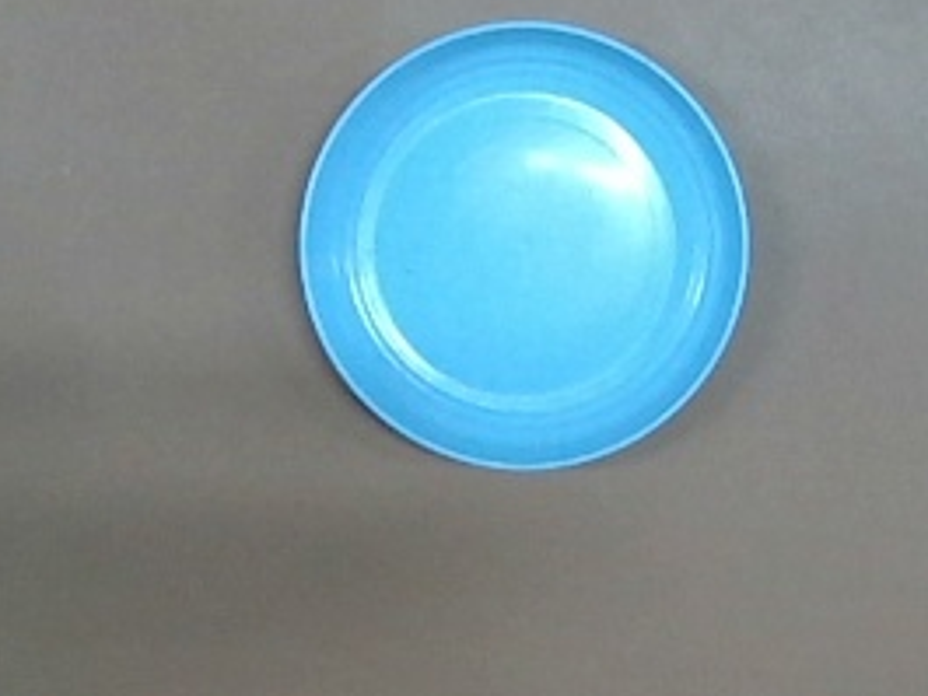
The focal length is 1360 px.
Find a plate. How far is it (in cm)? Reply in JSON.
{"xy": [527, 218], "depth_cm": 61.1}
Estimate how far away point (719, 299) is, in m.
0.601
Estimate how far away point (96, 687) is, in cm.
63.1
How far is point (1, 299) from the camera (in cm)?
62.3
